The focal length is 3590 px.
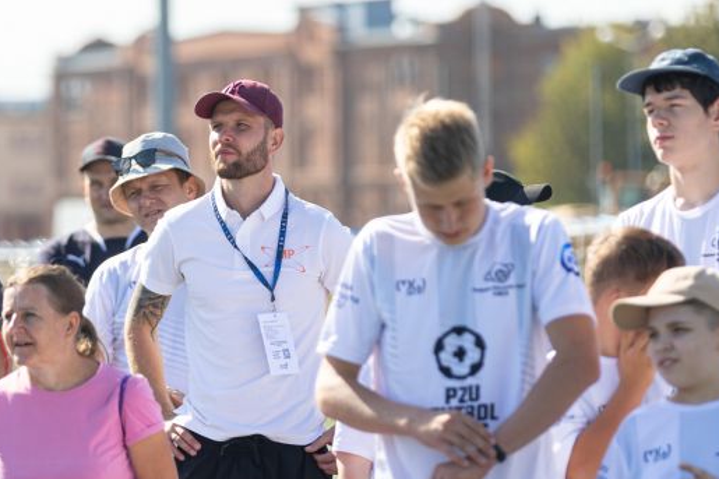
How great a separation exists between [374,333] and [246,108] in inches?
141

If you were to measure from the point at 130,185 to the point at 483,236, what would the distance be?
6742mm

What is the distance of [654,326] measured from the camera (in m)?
8.94

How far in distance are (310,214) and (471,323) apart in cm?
397

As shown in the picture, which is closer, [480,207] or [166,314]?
[480,207]

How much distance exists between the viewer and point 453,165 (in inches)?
339

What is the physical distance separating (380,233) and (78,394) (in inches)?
62.8

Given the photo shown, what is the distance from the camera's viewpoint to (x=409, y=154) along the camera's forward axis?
8.73 m

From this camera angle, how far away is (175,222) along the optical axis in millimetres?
12733

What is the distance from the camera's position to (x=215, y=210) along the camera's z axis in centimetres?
1278

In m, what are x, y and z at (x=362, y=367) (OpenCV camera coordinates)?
(0.01, 0.33, 9.28)

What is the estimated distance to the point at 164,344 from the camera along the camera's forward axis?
14.2 meters

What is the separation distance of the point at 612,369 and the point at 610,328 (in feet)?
0.38

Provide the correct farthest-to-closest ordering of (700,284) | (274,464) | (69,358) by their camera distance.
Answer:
1. (274,464)
2. (69,358)
3. (700,284)

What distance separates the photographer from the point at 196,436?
1280 cm

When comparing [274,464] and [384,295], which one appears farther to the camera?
[274,464]

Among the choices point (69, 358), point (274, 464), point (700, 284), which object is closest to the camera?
point (700, 284)

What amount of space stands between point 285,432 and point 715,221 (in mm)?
2176

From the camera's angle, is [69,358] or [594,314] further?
[69,358]

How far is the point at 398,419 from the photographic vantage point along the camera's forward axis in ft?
28.7

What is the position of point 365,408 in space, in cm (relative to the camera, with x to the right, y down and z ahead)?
(1, 42, 890)

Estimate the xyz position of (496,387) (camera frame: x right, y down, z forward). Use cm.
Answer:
(34, 37, 890)

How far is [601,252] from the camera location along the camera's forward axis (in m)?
9.90
